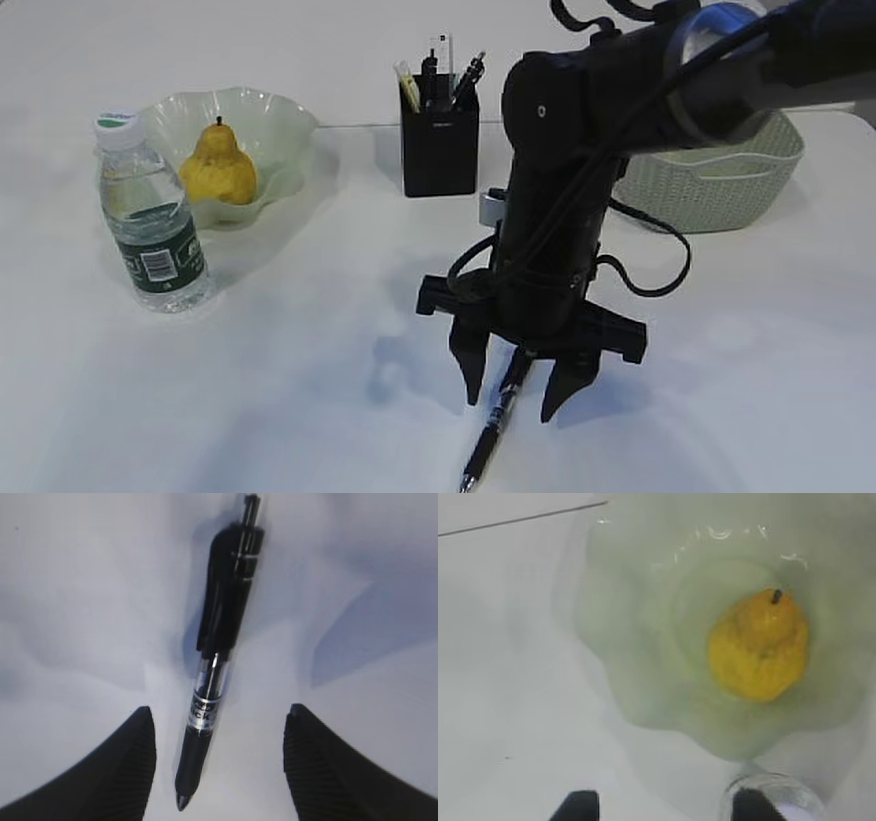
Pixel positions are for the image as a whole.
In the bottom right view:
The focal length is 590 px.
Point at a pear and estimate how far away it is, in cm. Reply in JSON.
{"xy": [758, 645], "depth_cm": 36.8}
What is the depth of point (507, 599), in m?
0.47
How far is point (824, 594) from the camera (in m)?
0.43
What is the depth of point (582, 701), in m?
0.45
